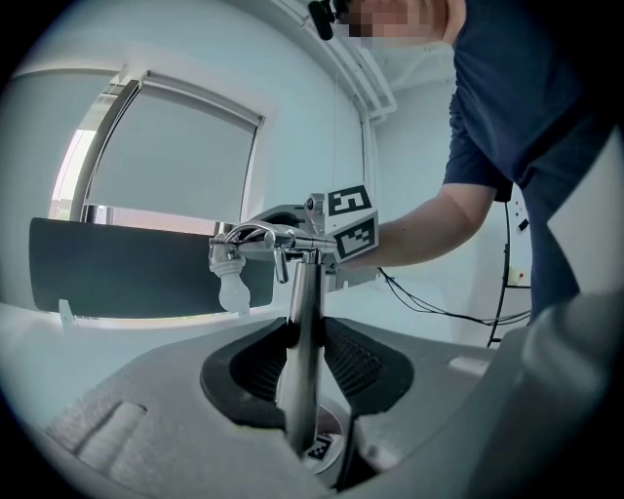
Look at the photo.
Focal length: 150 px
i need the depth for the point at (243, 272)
around 45 centimetres
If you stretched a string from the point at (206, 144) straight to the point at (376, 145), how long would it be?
around 180 centimetres
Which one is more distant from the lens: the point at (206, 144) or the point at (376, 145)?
the point at (376, 145)
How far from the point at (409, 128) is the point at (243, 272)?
around 220 centimetres
